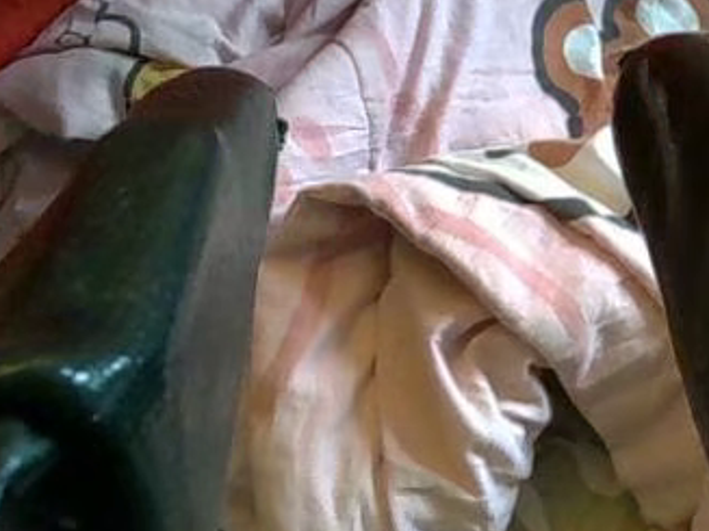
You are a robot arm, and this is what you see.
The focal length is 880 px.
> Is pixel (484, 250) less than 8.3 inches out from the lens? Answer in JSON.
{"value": false}
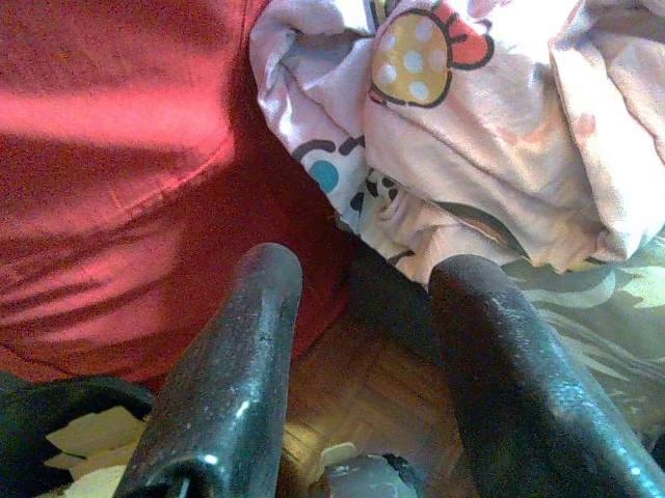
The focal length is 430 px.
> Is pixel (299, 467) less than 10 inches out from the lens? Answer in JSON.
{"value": false}
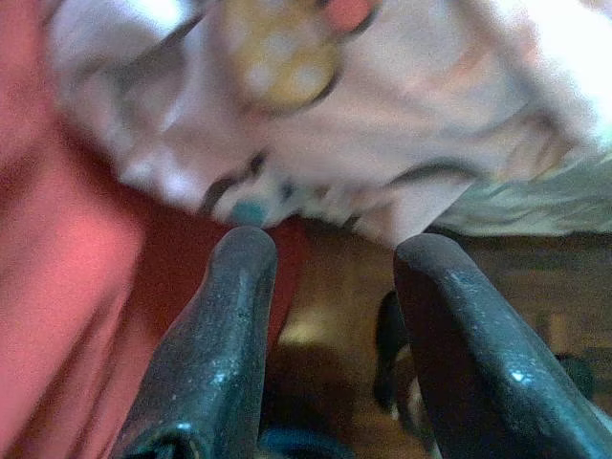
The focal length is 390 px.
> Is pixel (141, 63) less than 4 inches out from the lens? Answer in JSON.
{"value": false}
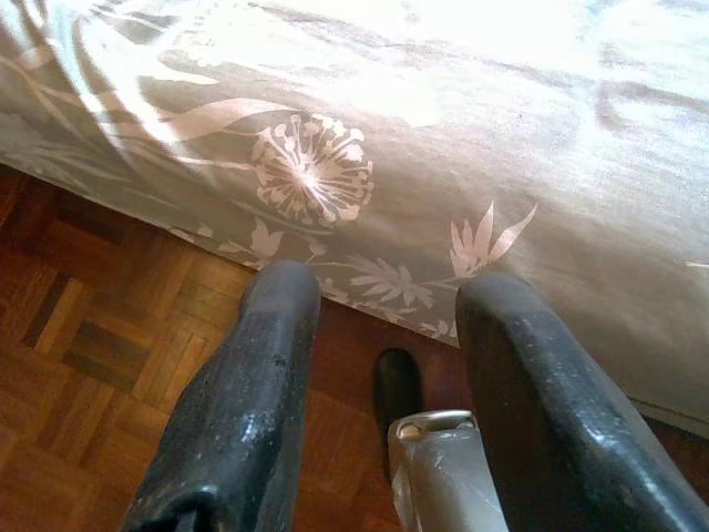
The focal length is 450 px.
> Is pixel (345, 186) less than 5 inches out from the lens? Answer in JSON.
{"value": false}
